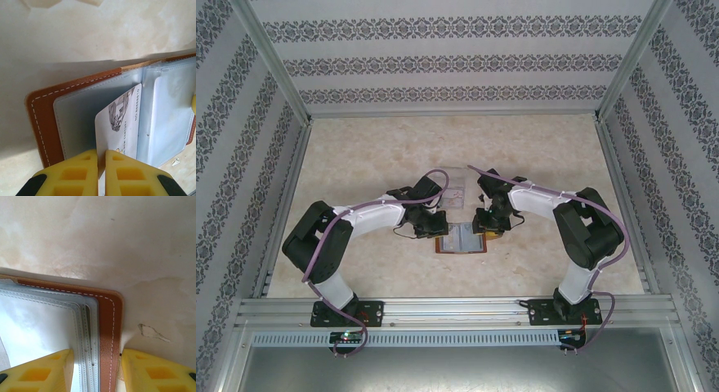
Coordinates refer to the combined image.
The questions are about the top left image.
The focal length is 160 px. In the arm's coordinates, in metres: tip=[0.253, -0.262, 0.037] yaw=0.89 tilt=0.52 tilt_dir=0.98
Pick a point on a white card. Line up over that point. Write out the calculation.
White card: pixel (119, 118)
Spot straight below the gripper: (89, 141)
Error right in the picture ≈ 0.018 m
Error up in the picture ≈ 0.017 m
Picture right, in the arm's axes = (cos(yaw), sin(yaw)) = (cos(0.89), sin(0.89)) = (0.629, 0.777)
Picture up, in the arm's axes = (-sin(yaw), cos(yaw)) = (-0.777, 0.629)
Move = error right × picture right + error up × picture up = 0.018 × (0.629, 0.777) + 0.017 × (-0.777, 0.629) = (-0.002, 0.025) m
Goal = tip + move = (0.253, -0.262) + (-0.002, 0.025) = (0.251, -0.237) m
Distance to move = √((-0.002)² + 0.025²) = 0.025 m
Lined up to begin with (within 0.02 m)? 0.025 ≥ 0.02, so no
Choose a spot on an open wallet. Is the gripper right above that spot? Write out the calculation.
Open wallet: pixel (40, 122)
Spot straight below the gripper: (89, 141)
Error right in the picture ≈ -0.027 m
Error up in the picture ≈ 0.021 m
Picture right, in the arm's axes = (cos(yaw), sin(yaw)) = (cos(0.89), sin(0.89)) = (0.629, 0.777)
Picture up, in the arm's axes = (-sin(yaw), cos(yaw)) = (-0.777, 0.629)
Move = error right × picture right + error up × picture up = -0.027 × (0.629, 0.777) + 0.021 × (-0.777, 0.629) = (-0.033, -0.008) m
Goal = tip + move = (0.253, -0.262) + (-0.033, -0.008) = (0.220, -0.270) m
Distance to move = √((-0.033)² + (-0.008)²) = 0.034 m
Lined up (within 0.02 m)? 0.034 ≥ 0.02, so no
